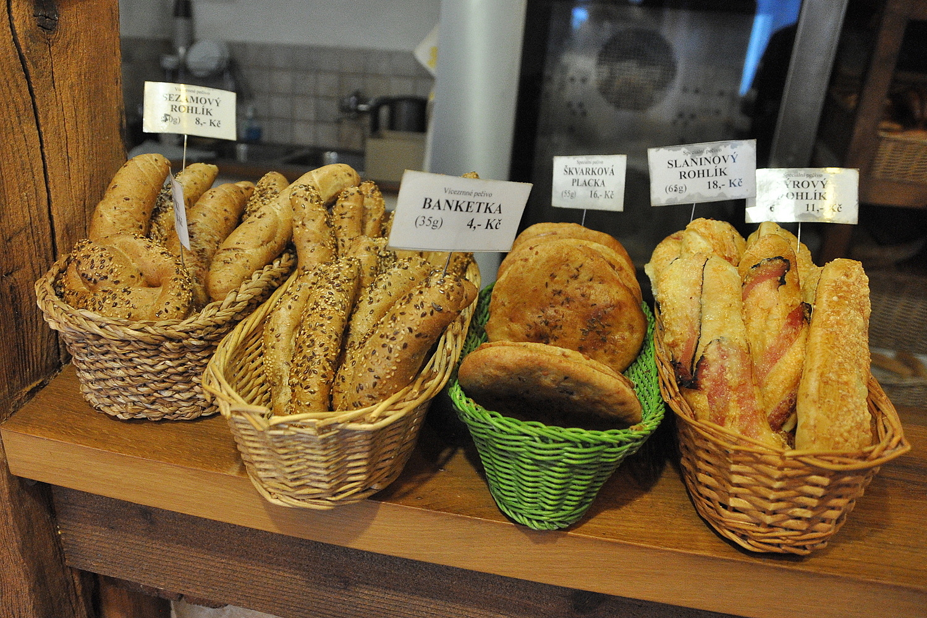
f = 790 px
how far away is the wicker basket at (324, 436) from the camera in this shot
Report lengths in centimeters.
59cm.
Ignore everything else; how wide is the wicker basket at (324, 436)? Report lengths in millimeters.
181mm.
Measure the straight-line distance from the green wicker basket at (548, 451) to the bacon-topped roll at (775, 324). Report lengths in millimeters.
247mm.
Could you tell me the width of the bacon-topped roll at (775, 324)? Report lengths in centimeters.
5cm.
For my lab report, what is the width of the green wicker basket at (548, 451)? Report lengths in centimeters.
20cm.
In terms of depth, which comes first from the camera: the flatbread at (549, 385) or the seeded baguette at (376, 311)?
The flatbread.
